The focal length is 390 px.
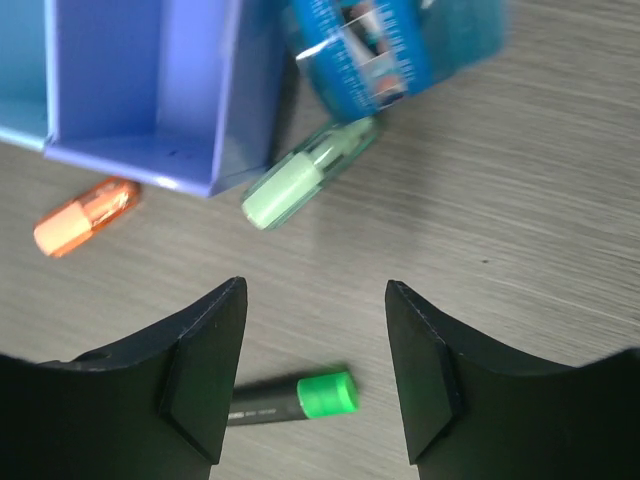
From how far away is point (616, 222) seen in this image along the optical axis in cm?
19.0

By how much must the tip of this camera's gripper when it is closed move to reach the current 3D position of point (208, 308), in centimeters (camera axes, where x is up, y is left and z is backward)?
(-0.1, 2.8, 4.1)

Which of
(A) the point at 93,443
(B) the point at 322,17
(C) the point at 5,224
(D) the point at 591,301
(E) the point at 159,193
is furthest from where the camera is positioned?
(C) the point at 5,224

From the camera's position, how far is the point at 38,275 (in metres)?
0.284

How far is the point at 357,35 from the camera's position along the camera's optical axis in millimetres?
134

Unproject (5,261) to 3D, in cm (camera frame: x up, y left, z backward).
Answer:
(-1.6, 23.5, -28.8)

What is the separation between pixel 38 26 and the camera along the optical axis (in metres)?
0.227

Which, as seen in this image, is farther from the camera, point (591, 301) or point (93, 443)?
point (591, 301)

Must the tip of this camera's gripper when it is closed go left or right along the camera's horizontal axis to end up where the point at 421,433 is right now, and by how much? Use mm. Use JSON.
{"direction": "right", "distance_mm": 27}

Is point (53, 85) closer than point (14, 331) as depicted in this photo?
Yes

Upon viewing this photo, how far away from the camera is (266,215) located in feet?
0.703

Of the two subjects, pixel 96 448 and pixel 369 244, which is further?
pixel 369 244

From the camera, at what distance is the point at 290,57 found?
203mm

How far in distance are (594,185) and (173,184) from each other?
7.63 inches

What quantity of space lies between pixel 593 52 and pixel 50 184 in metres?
0.318

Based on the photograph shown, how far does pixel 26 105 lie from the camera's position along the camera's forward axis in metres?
0.210

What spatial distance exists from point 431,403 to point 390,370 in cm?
16.2

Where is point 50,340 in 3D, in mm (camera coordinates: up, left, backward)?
(-78, 210, -300)

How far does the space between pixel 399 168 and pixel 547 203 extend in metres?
0.076

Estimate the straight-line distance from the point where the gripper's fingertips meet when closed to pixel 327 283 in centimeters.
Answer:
8.6

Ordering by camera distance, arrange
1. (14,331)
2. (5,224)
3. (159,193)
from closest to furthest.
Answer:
(159,193), (5,224), (14,331)

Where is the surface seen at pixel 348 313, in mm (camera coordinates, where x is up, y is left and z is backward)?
(-45, -16, -237)

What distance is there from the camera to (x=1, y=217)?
27.7cm

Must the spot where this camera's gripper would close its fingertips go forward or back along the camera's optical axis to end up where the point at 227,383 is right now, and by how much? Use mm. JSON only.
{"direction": "back", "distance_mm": 30}

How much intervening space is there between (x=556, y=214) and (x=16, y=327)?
0.383 metres

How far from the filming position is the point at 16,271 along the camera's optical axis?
28.8 centimetres

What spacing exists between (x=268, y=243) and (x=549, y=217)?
0.501ft
